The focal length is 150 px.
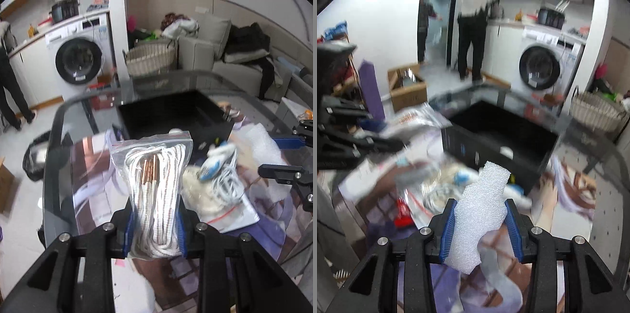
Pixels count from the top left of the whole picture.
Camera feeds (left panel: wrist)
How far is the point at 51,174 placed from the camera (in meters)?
0.242

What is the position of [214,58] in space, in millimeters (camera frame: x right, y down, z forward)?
(508, -862, 1006)

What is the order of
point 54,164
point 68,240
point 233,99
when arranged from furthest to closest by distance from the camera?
1. point 233,99
2. point 54,164
3. point 68,240

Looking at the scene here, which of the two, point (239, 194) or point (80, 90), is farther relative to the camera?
point (80, 90)

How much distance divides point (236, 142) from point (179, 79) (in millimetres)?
365

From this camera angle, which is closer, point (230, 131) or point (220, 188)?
point (220, 188)

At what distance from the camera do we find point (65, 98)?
1213 millimetres

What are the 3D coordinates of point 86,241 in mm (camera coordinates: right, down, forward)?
(-40, 47, 67)

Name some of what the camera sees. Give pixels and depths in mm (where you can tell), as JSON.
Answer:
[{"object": "woven basket", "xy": [150, 59], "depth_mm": 904}, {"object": "black box", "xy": [175, 115], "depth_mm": 302}, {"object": "white washing machine", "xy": [79, 58], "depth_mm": 958}, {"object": "person", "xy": [0, 72]}]

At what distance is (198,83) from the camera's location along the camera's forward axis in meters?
0.497

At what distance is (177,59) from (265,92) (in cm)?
100.9

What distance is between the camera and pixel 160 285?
0.132m

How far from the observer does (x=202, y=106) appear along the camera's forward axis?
0.914 feet

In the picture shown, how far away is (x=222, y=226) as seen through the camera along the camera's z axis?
0.164 metres

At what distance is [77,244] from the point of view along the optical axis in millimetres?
63

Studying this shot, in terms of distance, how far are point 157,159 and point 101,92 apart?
0.478 m

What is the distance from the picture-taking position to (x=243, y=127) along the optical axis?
313mm

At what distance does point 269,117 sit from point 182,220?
485 mm
